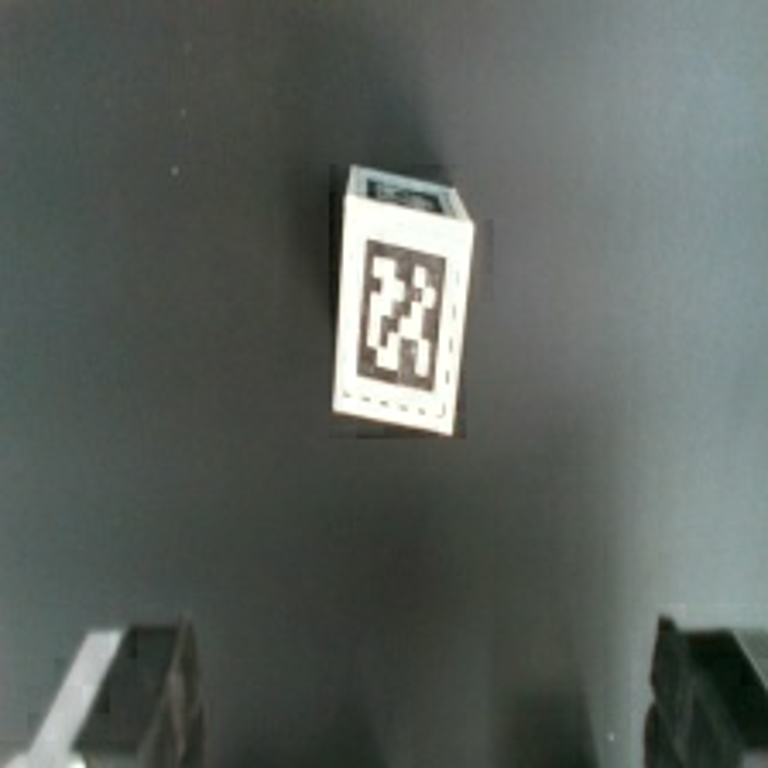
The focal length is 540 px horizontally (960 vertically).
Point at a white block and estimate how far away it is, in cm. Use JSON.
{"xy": [406, 258], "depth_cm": 12.9}
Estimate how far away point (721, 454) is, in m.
0.175
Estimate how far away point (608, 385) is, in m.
0.169
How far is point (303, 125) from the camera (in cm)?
15.1
